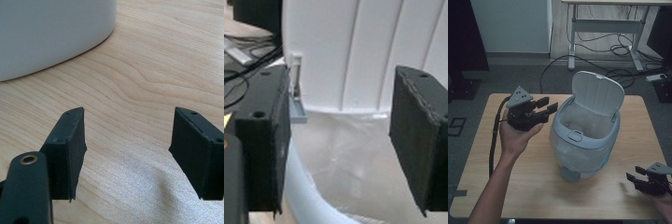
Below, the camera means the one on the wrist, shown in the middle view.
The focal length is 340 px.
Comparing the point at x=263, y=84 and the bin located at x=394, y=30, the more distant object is the bin located at x=394, y=30.
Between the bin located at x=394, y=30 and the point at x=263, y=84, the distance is 164 mm.
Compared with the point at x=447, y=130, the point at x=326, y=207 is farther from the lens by 77 mm.
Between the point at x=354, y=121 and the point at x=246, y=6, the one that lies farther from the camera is the point at x=246, y=6.
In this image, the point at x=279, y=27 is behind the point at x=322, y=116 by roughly 1669 mm.
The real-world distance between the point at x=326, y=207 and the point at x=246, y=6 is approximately 2077 mm.
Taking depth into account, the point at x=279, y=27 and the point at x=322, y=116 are 1772 mm apart.
